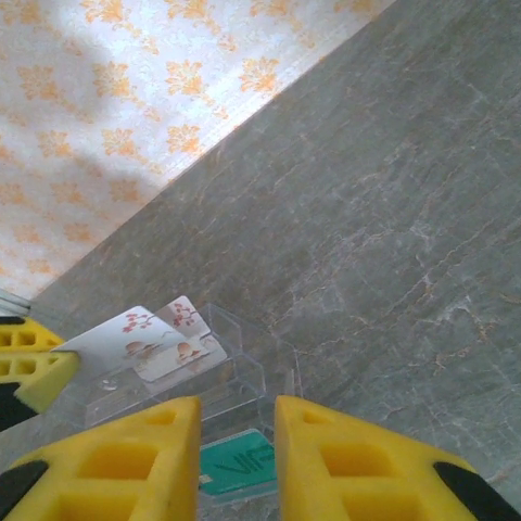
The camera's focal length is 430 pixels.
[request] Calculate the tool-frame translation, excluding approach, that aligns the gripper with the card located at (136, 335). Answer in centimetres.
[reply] The gripper should go 6.4 cm to the left and 8.9 cm down.
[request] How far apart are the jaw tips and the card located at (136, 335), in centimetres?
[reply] Distance is 18.5 cm.
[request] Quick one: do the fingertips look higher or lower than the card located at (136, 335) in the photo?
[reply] In the photo, the fingertips appear lower than the card located at (136, 335).
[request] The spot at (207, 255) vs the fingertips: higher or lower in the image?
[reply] The spot at (207, 255) is higher in the image.
